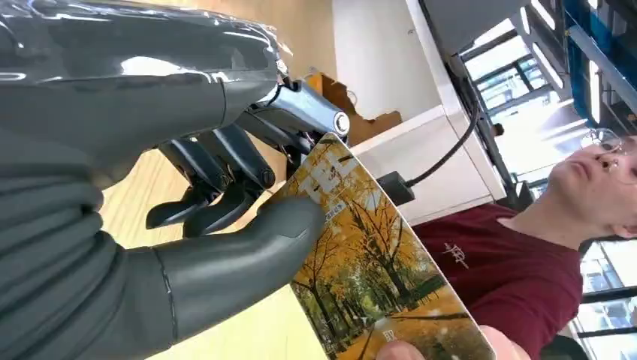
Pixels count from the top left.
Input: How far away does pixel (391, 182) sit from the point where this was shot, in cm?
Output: 31.1 cm
